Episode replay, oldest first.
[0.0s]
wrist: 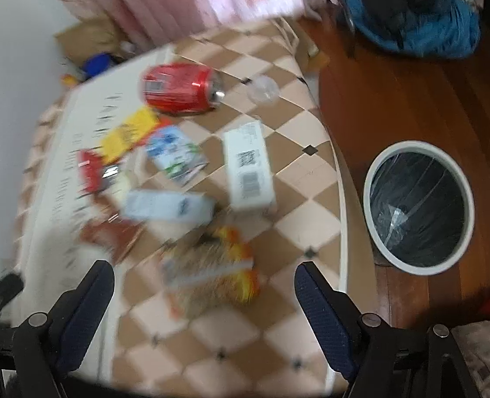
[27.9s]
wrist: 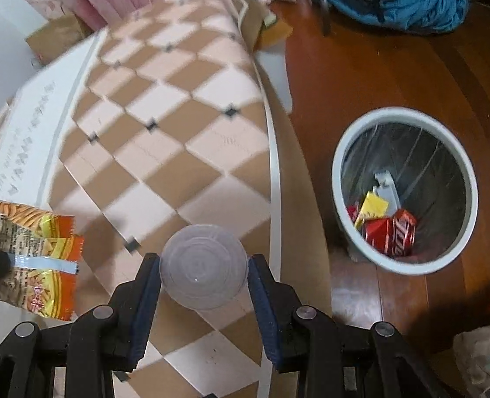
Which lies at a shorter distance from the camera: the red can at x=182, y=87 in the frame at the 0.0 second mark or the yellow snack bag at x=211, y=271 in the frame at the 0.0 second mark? the yellow snack bag
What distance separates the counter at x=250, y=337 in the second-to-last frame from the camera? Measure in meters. 0.258 metres
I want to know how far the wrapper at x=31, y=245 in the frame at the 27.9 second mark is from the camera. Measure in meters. 0.135 metres
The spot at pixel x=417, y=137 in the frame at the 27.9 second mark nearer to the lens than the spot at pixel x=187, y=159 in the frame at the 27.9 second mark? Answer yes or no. no
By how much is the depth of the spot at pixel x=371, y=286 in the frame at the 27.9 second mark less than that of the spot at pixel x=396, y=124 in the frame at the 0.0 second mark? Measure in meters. 0.200 metres
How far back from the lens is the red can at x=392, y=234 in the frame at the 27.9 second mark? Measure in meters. 0.435 metres
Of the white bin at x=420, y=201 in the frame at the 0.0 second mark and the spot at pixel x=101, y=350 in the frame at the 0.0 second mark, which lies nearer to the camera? the spot at pixel x=101, y=350 in the frame at the 0.0 second mark
